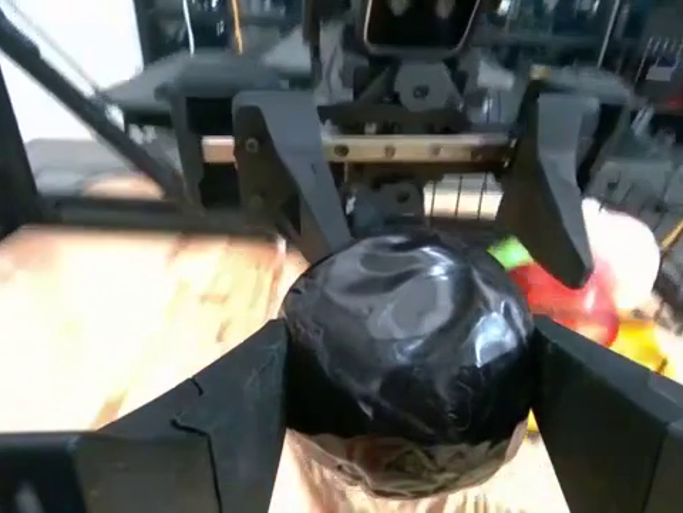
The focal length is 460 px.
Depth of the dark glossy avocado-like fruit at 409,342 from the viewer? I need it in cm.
It's 8.6 cm away.
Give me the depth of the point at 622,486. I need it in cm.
That's 6.7 cm.
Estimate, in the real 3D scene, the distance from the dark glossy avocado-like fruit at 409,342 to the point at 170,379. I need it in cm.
Straight line: 32.0 cm.
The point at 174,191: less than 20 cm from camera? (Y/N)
N
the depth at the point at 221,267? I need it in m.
Roughly 0.499 m from the viewpoint.
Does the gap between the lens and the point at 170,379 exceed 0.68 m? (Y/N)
N
